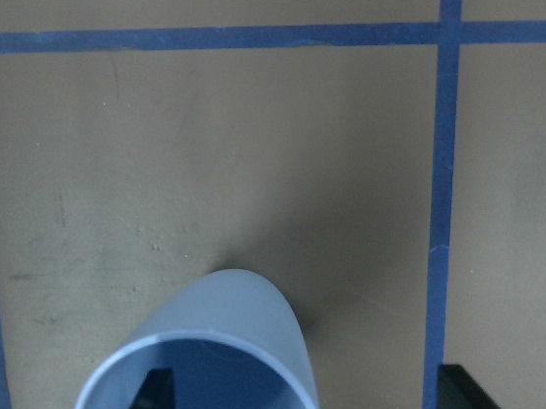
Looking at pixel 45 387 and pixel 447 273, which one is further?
pixel 45 387

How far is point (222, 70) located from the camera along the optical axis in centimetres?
21.9

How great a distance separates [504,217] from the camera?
22.4 cm

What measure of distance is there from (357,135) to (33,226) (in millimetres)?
171

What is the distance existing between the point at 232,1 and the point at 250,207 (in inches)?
3.82

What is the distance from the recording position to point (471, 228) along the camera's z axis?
22.6 centimetres

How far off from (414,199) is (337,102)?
0.197 ft

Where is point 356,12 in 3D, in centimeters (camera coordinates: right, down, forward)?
(3.8, -8.8, 21.2)

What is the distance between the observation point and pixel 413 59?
214 millimetres

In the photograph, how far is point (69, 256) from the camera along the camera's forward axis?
237 millimetres

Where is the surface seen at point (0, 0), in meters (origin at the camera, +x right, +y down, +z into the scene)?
(-0.130, -0.097, 0.218)

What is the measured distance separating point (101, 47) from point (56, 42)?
0.022m

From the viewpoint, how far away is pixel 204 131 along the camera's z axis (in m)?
0.224

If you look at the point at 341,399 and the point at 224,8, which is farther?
the point at 341,399

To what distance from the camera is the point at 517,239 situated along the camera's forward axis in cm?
22.5

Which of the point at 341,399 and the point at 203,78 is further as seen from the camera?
the point at 341,399

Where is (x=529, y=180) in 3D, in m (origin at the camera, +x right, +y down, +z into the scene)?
(0.123, -0.011, 0.221)

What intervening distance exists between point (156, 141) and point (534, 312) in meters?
0.208

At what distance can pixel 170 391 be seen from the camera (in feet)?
0.459

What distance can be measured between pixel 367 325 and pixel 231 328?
117 mm

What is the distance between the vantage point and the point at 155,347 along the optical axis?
0.197 m
